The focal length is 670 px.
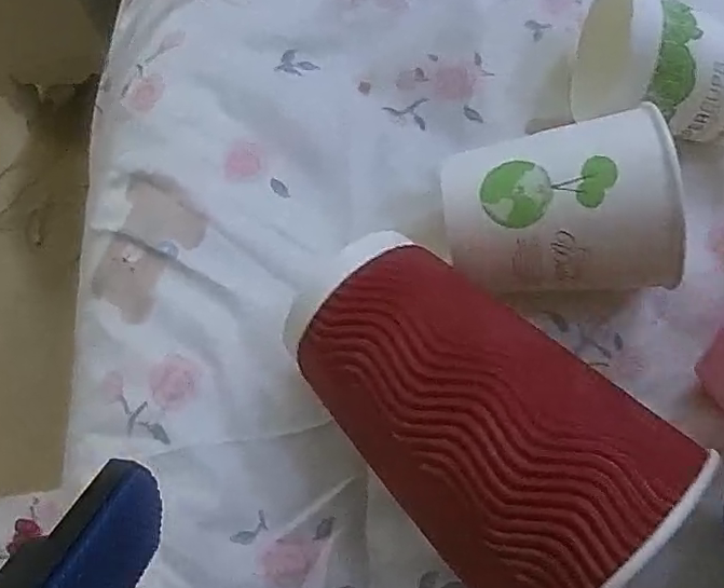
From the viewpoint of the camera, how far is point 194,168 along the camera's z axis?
270 millimetres

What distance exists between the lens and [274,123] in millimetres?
285

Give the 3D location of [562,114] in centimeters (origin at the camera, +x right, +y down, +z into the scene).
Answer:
(8.9, -8.1, 28.3)

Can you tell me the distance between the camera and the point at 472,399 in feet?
0.577

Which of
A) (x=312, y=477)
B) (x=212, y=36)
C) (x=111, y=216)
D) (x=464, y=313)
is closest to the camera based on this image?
(x=464, y=313)

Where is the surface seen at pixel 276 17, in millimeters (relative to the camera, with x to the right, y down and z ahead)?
(-45, -136, 310)

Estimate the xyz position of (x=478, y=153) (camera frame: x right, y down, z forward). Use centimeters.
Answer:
(4.1, -5.0, 23.0)

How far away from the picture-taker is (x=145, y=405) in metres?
0.237

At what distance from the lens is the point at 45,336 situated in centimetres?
81.3

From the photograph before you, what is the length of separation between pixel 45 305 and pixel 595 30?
0.782m

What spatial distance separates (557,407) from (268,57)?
0.704 feet

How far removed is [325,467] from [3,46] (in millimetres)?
794

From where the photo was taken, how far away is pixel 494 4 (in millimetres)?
313

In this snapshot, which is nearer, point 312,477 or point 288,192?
point 312,477

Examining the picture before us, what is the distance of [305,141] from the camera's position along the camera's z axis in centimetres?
28.4

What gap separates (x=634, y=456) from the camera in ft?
0.520

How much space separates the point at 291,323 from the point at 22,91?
3.104ft

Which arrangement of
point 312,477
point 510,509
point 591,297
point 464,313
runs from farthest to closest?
1. point 591,297
2. point 312,477
3. point 464,313
4. point 510,509

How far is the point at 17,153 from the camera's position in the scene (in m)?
0.917

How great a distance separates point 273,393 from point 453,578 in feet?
0.304

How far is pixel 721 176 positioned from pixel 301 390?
0.209 m

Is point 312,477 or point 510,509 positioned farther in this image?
point 312,477

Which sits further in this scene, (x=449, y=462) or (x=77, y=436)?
(x=77, y=436)
